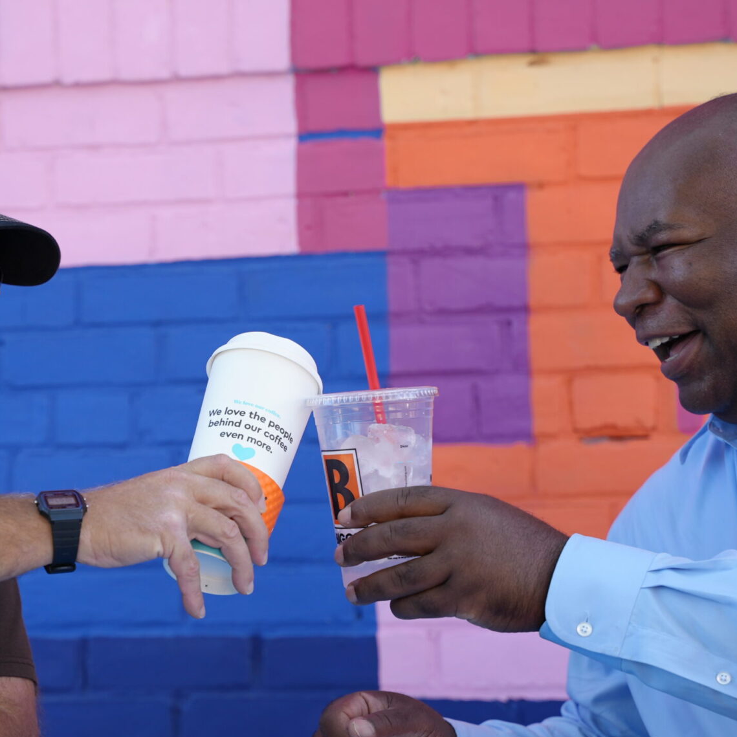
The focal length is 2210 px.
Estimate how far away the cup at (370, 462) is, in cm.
168.0
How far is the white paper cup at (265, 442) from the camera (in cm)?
170.4
